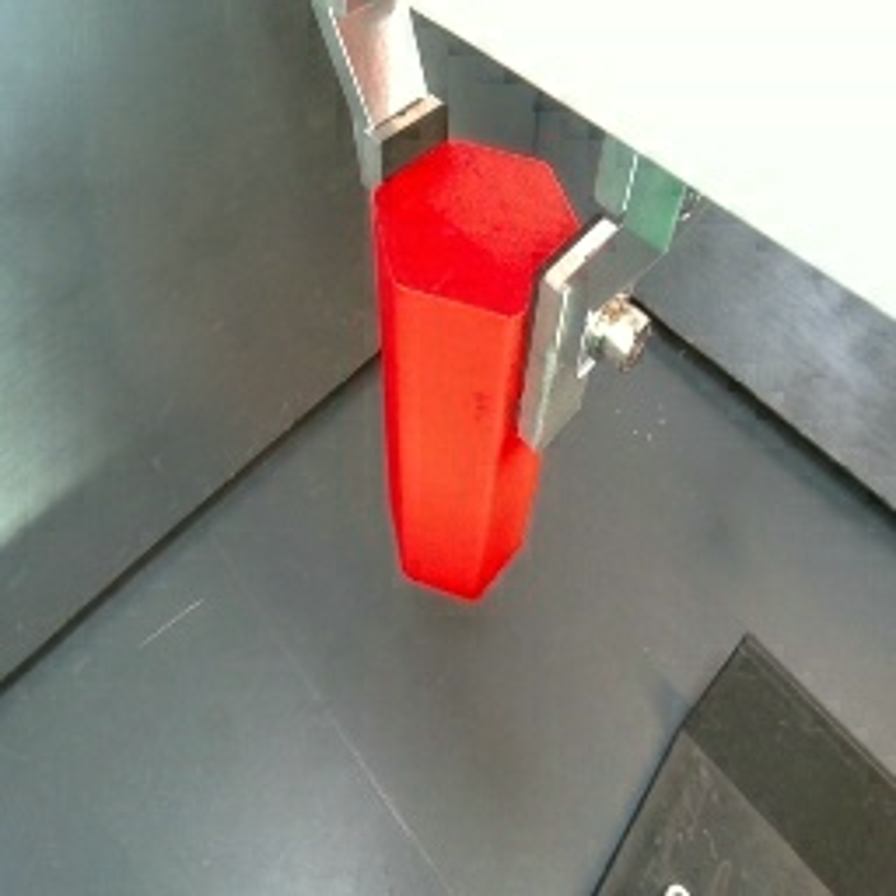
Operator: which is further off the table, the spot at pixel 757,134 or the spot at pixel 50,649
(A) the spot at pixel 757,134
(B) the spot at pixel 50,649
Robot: A
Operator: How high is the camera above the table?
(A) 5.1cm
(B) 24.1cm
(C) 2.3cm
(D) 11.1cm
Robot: B
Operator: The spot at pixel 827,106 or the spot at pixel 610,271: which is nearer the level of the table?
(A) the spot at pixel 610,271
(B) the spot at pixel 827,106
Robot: A
